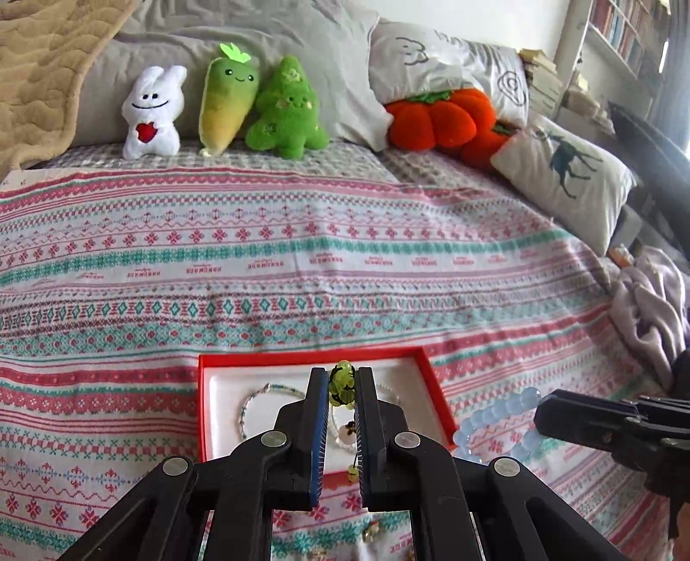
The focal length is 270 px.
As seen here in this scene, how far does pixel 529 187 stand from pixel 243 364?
0.794 m

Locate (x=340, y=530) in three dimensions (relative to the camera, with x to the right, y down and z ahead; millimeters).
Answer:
(-3, 175, 181)

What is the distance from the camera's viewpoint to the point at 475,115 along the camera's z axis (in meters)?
0.705

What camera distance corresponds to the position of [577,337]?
0.393m

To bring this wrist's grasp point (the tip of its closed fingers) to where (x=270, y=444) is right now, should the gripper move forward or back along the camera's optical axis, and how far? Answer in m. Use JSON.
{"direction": "back", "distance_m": 0.059}

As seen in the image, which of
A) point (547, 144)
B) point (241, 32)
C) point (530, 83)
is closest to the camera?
point (241, 32)

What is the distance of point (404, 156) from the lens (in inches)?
28.72

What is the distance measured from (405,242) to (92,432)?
424 mm

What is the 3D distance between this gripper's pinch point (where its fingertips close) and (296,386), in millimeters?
108

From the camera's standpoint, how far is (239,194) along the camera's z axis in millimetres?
383

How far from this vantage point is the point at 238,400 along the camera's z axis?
0.207m

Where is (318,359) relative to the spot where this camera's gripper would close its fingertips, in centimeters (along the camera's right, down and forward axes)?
(-2.0, 1.9, 10.6)

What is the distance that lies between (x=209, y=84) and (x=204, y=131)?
0.098m

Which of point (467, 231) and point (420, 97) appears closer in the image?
point (467, 231)

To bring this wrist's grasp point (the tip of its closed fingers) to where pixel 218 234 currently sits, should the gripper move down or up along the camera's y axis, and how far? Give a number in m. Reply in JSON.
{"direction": "up", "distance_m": 0.099}

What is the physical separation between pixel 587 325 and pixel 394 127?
623 millimetres

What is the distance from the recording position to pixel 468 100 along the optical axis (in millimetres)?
702

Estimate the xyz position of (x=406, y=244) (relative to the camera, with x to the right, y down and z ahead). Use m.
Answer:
(0.086, -0.062, 0.432)

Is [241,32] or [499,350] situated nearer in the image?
[499,350]

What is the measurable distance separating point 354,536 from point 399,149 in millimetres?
801

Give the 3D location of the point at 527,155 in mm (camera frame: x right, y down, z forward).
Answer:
(482, -354, 680)

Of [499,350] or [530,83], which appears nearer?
[499,350]

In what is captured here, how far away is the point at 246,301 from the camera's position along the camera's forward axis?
0.298 metres

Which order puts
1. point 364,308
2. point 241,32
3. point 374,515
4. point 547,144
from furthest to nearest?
1. point 547,144
2. point 241,32
3. point 364,308
4. point 374,515

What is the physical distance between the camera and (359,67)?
2.041 feet

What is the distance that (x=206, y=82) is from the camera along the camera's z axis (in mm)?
481

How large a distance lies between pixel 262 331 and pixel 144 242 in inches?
7.27
